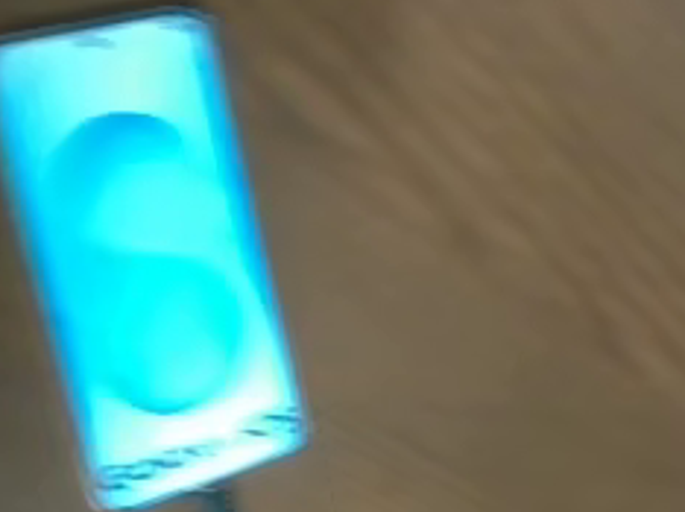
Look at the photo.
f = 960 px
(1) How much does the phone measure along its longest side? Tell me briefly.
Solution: The longest visible dimension of the phone is 5.8 inches.
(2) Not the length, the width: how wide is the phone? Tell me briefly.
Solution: Edge to edge, the phone spans 2.7 inches.
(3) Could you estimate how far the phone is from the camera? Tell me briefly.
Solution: The distance between the lens and the phone is 10.9 inches.
